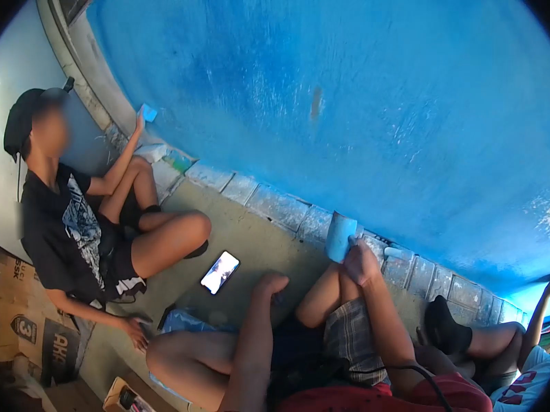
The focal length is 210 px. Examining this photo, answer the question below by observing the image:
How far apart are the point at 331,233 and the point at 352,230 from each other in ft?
0.174

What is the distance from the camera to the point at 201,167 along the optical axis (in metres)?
0.873

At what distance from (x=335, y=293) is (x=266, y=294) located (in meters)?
0.179

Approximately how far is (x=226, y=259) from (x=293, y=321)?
0.291 metres

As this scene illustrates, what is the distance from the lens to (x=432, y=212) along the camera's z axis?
447mm

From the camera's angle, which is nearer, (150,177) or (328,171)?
(328,171)

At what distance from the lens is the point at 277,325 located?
51.1 centimetres

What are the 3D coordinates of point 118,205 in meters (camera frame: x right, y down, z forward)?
(-0.624, -0.005, 0.671)

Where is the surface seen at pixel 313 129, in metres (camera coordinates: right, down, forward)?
(0.090, -0.182, 0.470)

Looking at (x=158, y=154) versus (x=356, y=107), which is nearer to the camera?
(x=356, y=107)

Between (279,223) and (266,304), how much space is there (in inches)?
12.06

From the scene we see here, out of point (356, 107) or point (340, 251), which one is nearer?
point (356, 107)

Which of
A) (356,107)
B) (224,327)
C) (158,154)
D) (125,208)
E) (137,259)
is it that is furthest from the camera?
(158,154)

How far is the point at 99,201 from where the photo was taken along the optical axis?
0.680m

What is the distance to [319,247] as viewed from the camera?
2.222 feet

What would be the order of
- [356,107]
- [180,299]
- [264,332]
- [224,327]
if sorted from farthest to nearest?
[180,299]
[224,327]
[264,332]
[356,107]

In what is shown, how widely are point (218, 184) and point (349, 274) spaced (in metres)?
0.588

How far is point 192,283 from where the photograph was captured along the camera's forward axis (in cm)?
62.1

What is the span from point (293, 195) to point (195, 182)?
0.405m

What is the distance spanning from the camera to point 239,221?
0.722 metres

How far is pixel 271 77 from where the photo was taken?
39.9 cm

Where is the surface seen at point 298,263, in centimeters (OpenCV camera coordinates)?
(7.3, 17.9, 64.3)

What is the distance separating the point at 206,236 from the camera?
0.572 metres
